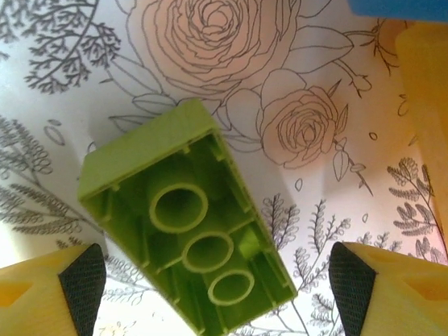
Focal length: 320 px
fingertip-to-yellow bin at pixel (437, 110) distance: 7 cm
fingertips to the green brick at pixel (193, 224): 3 cm
